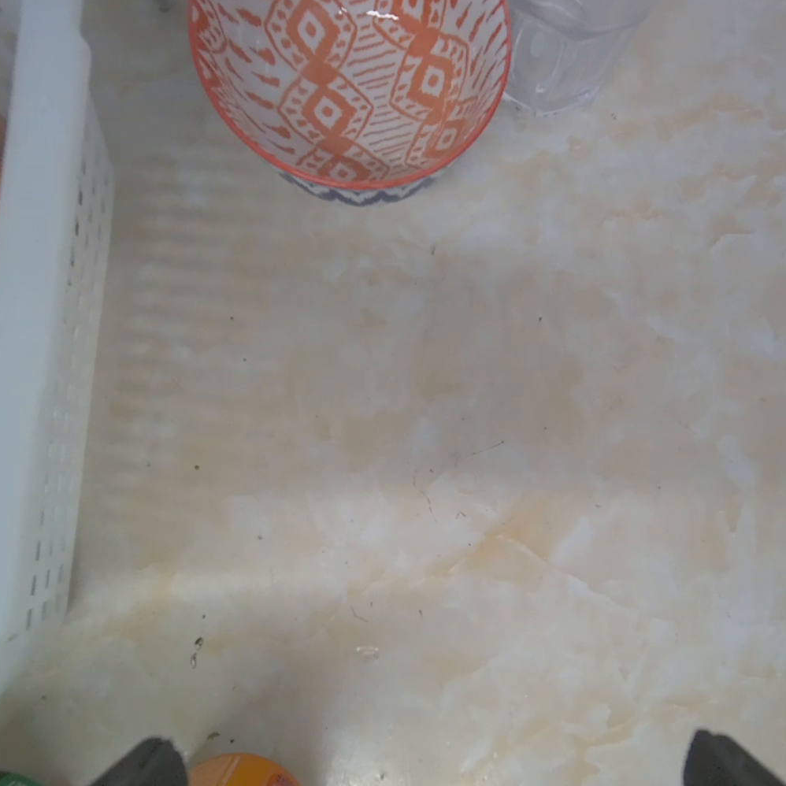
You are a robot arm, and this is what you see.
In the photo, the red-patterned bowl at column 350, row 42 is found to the left of the gripper.
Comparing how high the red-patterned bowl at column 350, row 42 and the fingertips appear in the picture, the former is higher.
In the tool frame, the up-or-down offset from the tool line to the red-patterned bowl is 13 centimetres up.
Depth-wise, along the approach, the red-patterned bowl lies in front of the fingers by 22 centimetres.
